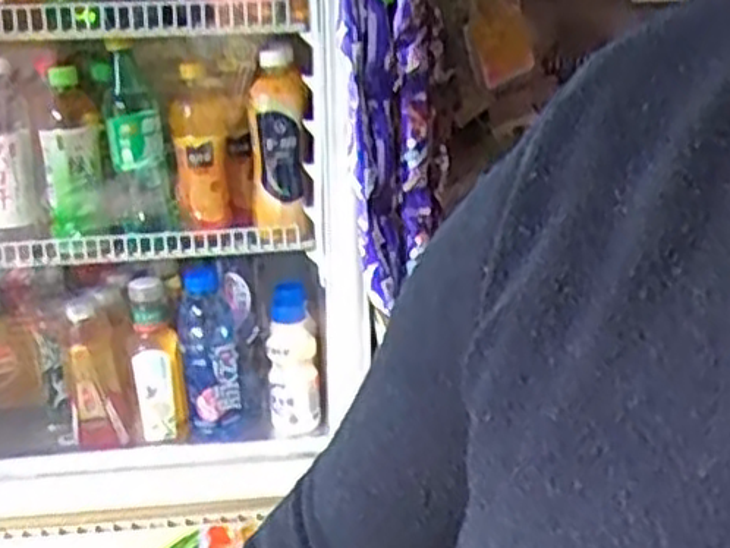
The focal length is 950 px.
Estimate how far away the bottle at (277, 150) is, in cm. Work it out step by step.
Opposite edges: (277, 41), (277, 229)
Physical size ≈ 21.7 cm
Size in pixels = 229 - 41 = 188 px
Depth = focal length * physical size / size in pixels = 950 * 21.7 / 188 = 109.7 cm
